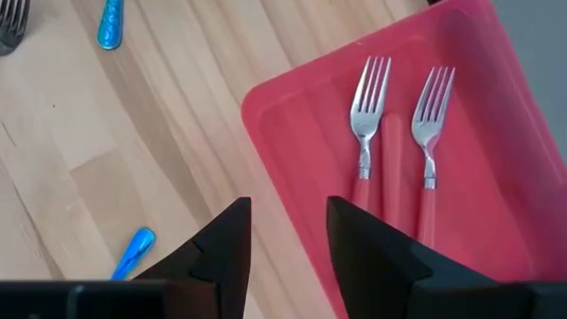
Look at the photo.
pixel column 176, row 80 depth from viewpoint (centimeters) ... 28
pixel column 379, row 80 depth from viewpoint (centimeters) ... 29
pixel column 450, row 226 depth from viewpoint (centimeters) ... 30
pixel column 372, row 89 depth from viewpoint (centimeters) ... 29
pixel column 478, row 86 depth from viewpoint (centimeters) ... 28
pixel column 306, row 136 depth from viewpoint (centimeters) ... 29
